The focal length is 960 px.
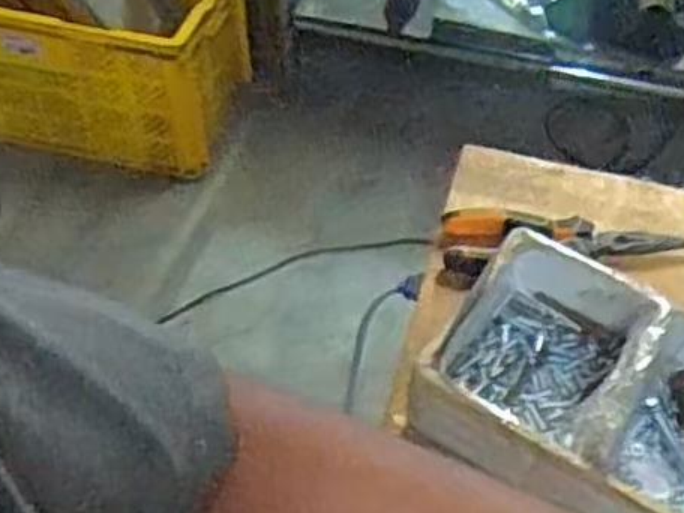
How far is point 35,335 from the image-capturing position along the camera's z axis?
1.090 ft

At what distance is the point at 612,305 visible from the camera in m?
0.668

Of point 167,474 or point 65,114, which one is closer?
point 167,474

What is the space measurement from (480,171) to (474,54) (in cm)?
97.4

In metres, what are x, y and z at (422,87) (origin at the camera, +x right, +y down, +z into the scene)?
(0.150, -0.315, 1.775)

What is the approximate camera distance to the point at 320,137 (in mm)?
1796

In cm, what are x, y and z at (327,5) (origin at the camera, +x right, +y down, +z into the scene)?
(-2.5, -44.8, 170.4)

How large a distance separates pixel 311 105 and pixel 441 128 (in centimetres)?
24.8

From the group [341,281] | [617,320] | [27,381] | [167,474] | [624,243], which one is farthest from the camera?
[341,281]

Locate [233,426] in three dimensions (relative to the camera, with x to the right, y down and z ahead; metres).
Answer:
(-0.044, 0.070, 0.399)

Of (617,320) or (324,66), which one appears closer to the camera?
(617,320)

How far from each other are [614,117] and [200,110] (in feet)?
2.512

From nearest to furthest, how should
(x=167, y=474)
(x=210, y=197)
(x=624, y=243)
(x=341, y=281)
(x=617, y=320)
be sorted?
(x=167, y=474) < (x=617, y=320) < (x=624, y=243) < (x=341, y=281) < (x=210, y=197)

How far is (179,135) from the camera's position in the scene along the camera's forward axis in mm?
1742

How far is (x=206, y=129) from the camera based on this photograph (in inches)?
67.21

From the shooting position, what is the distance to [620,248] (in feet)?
2.473

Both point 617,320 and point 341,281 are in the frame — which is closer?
point 617,320

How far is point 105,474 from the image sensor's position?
347 millimetres

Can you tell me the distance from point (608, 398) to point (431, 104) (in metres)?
1.261

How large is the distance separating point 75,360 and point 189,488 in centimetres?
7.3

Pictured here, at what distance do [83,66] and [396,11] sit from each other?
545 mm

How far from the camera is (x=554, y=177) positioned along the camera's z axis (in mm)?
816

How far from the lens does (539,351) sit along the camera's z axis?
0.699m
